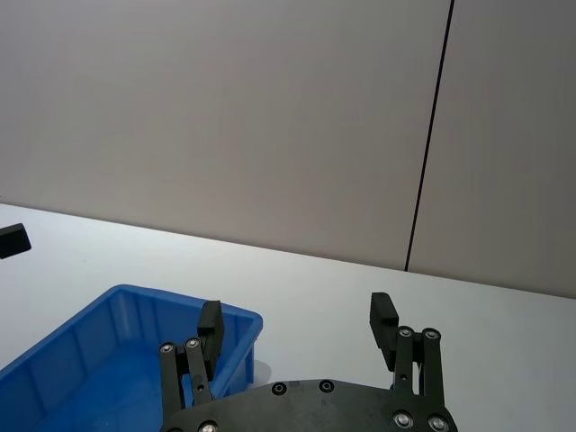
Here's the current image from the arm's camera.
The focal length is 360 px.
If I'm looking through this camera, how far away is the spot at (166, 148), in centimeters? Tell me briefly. The depth of the spot at (166, 148) is 61.6 cm.
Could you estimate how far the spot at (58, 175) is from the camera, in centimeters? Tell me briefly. The distance from the camera to the spot at (58, 175) is 71.1 cm.
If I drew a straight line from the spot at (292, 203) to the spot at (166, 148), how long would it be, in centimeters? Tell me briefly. The distance separating the spot at (292, 203) and the spot at (166, 148) is roughly 24.0 cm.
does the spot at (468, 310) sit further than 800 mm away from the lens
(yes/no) no
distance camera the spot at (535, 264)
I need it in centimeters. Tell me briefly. The distance between the lens and the spot at (535, 264) is 50.1 cm.
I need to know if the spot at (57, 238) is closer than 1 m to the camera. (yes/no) yes
